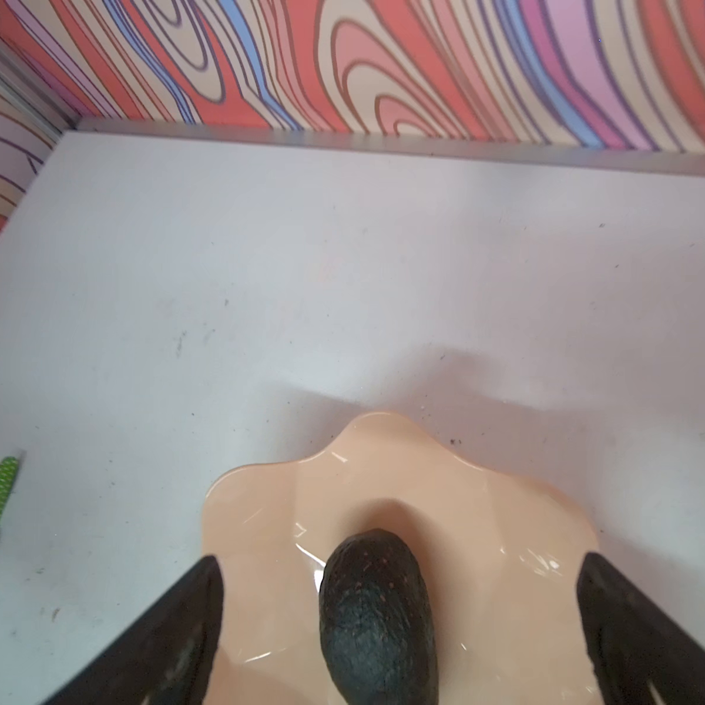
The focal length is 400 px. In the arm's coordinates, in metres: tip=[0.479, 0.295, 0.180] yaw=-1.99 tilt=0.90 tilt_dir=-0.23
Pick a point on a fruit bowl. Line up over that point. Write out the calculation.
Fruit bowl: pixel (500, 539)
Spot straight below the gripper: (453, 550)
Offset right in the picture ~ 0.027 m
Offset up in the picture ~ 0.006 m
Picture right, in the arm's axes = (cos(yaw), sin(yaw)) = (cos(-1.99), sin(-1.99)) = (-0.407, -0.913)
Picture up, in the arm's axes = (-sin(yaw), cos(yaw)) = (0.913, -0.407)
Move = offset right * picture right + offset up * picture up = 0.027 * (-0.407, -0.913) + 0.006 * (0.913, -0.407) = (-0.006, -0.027) m
Target = tip + move = (0.479, 0.295) + (-0.006, -0.027) = (0.473, 0.268) m
Length of the move = sqrt((-0.006)**2 + (-0.027)**2) = 0.028 m
Lined up to begin with (within 0.02 m)? 0.028 >= 0.02, so no
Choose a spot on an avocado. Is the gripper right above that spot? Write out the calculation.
Avocado: pixel (375, 610)
Spot straight below the gripper: (453, 550)
Offset right in the picture ~ -0.036 m
Offset up in the picture ~ -0.023 m
Picture right, in the arm's axes = (cos(yaw), sin(yaw)) = (cos(-1.99), sin(-1.99)) = (-0.407, -0.913)
Picture up, in the arm's axes = (-sin(yaw), cos(yaw)) = (0.913, -0.407)
Move = offset right * picture right + offset up * picture up = -0.036 * (-0.407, -0.913) + (-0.023) * (0.913, -0.407) = (-0.006, 0.042) m
Target = tip + move = (0.479, 0.295) + (-0.006, 0.042) = (0.473, 0.337) m
Length of the move = sqrt((-0.006)**2 + 0.042**2) = 0.042 m
Lined up (within 0.02 m)? 0.042 >= 0.02, so no
